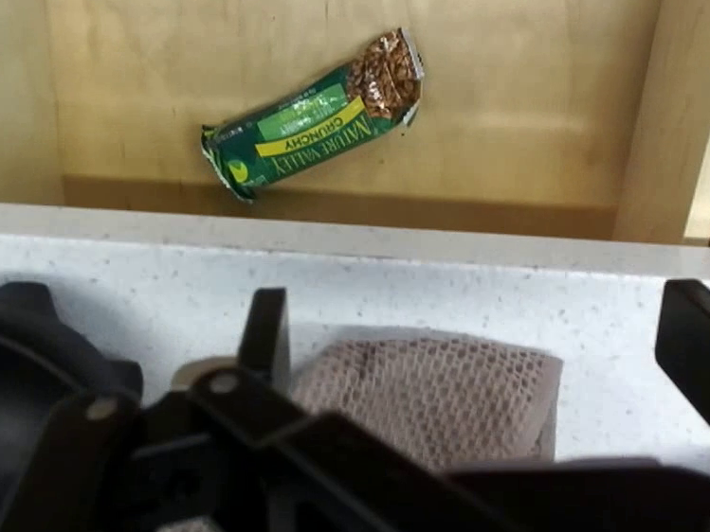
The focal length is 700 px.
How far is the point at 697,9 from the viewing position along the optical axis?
32.9 cm

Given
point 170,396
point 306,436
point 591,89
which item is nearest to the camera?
point 306,436

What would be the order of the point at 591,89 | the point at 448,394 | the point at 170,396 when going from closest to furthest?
the point at 170,396 → the point at 448,394 → the point at 591,89

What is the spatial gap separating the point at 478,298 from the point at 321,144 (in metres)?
0.15

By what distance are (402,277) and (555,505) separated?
7.82 inches

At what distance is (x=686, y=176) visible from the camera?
1.095ft

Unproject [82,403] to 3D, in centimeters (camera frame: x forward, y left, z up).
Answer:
(10.8, 4.2, -2.1)

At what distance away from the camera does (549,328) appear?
29.7cm

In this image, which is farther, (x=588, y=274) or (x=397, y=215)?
(x=397, y=215)

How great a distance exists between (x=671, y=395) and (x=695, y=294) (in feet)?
0.59

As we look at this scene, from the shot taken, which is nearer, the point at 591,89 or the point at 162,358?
the point at 162,358

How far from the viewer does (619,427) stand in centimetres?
31.6

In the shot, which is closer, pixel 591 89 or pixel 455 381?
pixel 455 381

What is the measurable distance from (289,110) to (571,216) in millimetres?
179

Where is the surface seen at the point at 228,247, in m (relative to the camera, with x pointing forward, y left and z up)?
(0.288, 0.052, 0.008)

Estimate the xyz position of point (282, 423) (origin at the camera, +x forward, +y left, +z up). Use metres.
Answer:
(0.101, 0.010, -0.023)

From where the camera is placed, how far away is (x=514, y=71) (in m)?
0.39

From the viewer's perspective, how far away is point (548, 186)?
41.6 cm

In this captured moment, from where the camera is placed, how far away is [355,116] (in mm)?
383

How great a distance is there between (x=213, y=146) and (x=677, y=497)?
0.35 meters

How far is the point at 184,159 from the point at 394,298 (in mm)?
197

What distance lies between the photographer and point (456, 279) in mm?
289

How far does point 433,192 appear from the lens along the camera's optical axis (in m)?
0.42
